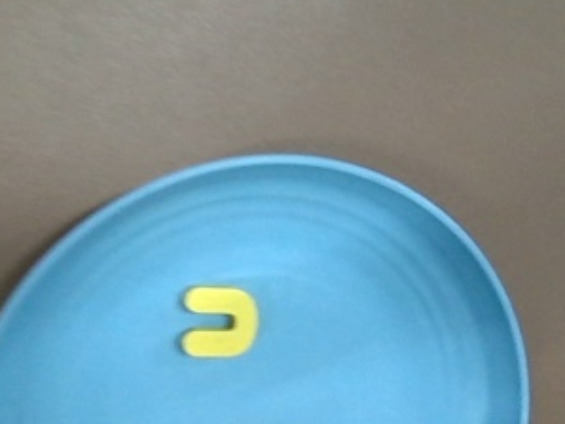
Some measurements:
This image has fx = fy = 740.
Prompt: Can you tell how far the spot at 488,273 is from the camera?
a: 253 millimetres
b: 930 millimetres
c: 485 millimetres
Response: a

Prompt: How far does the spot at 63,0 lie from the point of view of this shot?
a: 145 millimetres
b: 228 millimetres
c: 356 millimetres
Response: b

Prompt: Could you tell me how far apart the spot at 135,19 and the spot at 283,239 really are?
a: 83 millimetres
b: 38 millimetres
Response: a

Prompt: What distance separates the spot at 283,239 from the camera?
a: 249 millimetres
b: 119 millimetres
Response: a

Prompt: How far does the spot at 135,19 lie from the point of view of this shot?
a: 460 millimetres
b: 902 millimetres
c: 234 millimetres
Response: c

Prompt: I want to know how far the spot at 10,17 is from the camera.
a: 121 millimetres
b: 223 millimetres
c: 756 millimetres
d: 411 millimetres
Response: b

